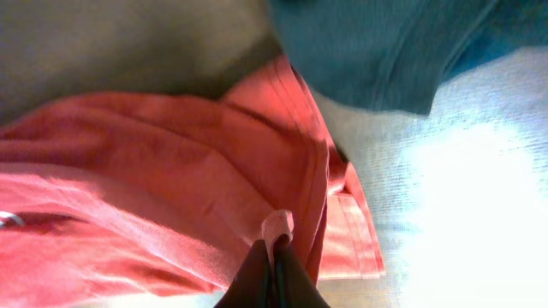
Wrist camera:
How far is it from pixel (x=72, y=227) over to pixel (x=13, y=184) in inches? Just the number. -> 2.6
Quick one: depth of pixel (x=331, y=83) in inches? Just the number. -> 4.9
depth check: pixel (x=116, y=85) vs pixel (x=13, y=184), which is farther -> pixel (x=13, y=184)
